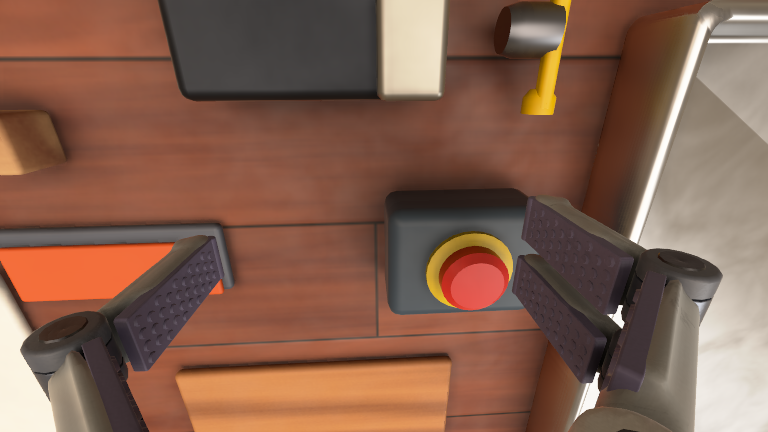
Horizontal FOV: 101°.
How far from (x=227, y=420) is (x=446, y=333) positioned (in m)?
0.197

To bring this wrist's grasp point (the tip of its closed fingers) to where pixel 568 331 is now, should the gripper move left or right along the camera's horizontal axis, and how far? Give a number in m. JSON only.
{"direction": "right", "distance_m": 0.063}

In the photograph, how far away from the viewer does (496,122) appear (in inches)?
7.65

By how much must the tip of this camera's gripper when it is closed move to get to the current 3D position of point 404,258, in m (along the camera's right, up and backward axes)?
(0.016, -0.009, -0.046)

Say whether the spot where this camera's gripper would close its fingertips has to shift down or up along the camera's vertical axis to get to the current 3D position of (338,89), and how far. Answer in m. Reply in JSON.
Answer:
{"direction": "up", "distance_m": 0.072}

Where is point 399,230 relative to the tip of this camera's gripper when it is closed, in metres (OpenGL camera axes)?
(0.013, 0.006, -0.040)

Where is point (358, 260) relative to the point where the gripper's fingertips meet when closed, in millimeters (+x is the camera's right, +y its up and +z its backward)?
(-13, -18, -97)

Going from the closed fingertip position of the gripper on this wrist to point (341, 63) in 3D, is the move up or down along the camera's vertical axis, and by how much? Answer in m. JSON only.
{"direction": "up", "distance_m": 0.081}

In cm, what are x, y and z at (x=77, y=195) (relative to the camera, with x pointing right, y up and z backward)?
(-18.9, 1.3, -19.7)

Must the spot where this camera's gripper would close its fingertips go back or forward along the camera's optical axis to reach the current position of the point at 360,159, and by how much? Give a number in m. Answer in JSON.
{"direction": "forward", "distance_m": 0.069}

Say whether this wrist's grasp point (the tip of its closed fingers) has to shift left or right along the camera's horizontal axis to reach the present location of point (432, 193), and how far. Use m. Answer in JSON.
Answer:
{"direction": "right", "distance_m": 0.034}

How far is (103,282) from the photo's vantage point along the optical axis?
0.680 feet

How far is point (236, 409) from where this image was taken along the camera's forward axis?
10.35 inches

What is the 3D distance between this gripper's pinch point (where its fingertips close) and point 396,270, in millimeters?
54

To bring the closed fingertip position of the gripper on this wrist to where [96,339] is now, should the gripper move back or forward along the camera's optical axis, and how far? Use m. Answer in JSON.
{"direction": "back", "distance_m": 0.056}

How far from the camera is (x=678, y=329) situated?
0.060 m

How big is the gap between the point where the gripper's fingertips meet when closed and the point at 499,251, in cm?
7.9

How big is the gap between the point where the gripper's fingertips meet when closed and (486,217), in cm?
7.3

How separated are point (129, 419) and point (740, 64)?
0.975ft

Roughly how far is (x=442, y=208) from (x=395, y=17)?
0.092 m
